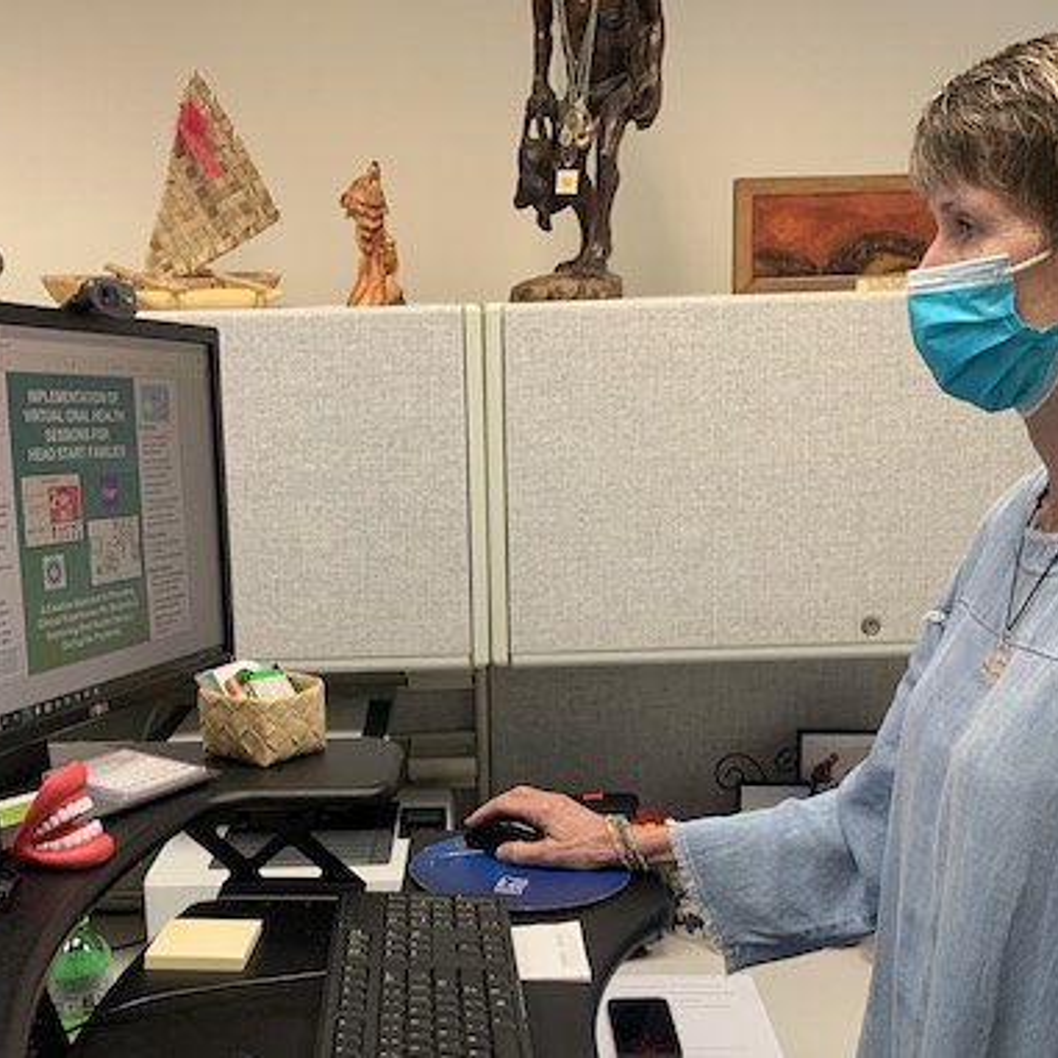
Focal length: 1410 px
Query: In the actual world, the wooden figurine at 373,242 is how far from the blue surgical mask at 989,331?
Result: 67.9 centimeters
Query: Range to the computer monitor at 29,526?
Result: 86.9 centimeters
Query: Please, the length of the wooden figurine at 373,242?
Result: 13.7 centimeters
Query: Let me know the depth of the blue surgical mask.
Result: 84.8 centimeters
